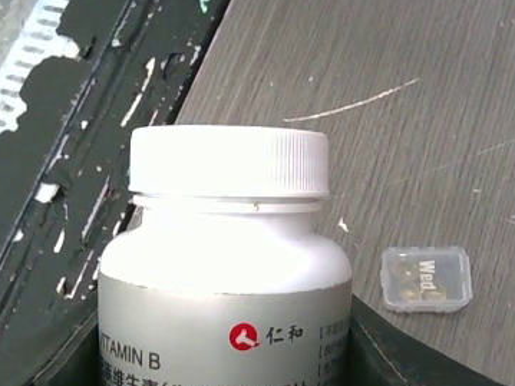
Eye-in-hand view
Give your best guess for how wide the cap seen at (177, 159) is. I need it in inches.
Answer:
Around 0.5 in across.
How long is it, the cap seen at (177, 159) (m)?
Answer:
Maybe 0.036 m.
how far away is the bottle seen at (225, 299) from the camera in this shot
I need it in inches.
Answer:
It's roughly 3.5 in from the lens.
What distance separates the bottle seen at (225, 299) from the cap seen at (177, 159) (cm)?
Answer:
Close to 2.5 cm.
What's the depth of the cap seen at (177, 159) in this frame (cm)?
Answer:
Around 9.6 cm.
